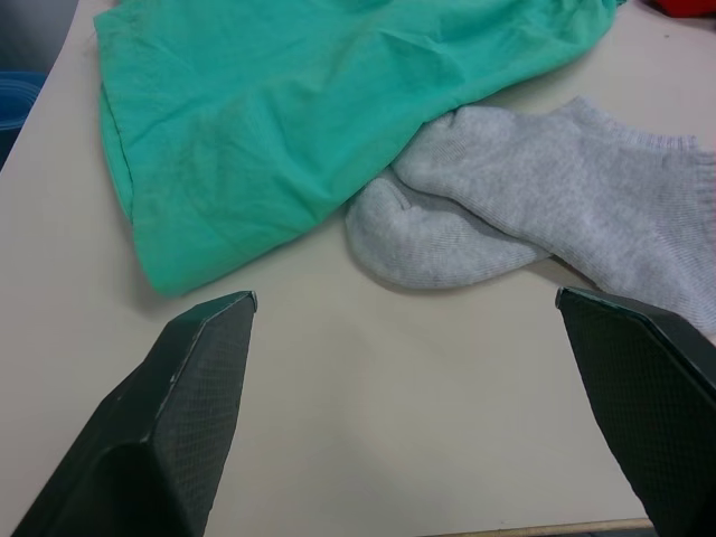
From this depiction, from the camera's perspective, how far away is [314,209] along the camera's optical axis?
0.197 metres

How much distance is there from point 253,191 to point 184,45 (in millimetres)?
147

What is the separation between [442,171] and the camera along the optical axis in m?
0.209

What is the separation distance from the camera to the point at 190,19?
28.4 cm

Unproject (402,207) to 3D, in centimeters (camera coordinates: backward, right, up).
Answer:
(-21.2, 2.1, 2.9)

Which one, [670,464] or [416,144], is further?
[416,144]

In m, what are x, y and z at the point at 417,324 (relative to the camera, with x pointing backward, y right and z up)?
(-0.179, 0.024, -0.024)

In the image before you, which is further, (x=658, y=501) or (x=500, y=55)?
(x=500, y=55)

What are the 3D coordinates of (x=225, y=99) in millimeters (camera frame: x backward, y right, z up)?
(-246, -74, 94)

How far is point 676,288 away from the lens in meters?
0.176

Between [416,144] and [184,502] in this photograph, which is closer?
[184,502]

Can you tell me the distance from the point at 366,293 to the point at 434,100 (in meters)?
0.107

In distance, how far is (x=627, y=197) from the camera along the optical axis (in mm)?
196

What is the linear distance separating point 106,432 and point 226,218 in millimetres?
142

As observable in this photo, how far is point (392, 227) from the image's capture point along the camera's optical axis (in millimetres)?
204

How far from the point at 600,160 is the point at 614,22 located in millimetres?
151

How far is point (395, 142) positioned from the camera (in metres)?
0.211

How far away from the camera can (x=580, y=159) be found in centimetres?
20.5

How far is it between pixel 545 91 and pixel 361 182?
136 millimetres

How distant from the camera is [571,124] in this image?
0.706 feet

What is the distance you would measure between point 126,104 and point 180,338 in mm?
242
